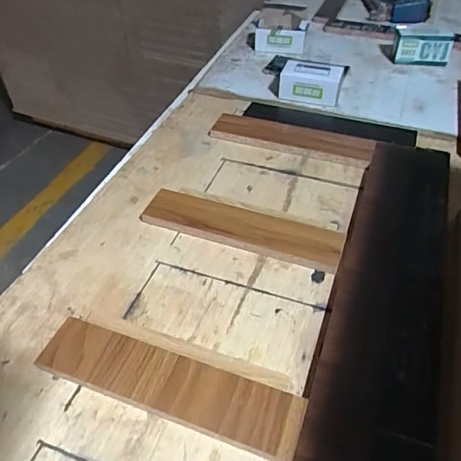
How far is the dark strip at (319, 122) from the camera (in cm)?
77.2
